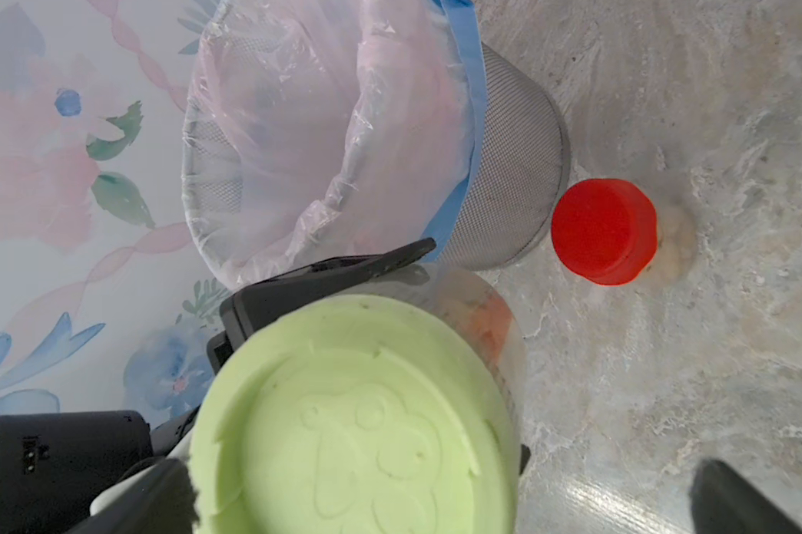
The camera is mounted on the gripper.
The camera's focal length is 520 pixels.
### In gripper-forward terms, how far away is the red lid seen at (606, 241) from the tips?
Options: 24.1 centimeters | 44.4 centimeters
24.1 centimeters

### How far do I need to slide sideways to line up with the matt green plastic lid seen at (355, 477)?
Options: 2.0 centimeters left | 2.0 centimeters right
2.0 centimeters left

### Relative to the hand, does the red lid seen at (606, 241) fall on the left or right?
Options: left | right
right

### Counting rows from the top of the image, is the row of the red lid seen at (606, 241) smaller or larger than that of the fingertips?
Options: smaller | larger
smaller

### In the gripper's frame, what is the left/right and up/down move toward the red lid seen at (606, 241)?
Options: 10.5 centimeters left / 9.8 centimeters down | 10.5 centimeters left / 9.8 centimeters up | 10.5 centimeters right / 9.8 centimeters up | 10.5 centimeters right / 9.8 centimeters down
10.5 centimeters right / 9.8 centimeters down

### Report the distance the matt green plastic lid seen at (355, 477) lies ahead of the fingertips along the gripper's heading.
0.9 centimeters

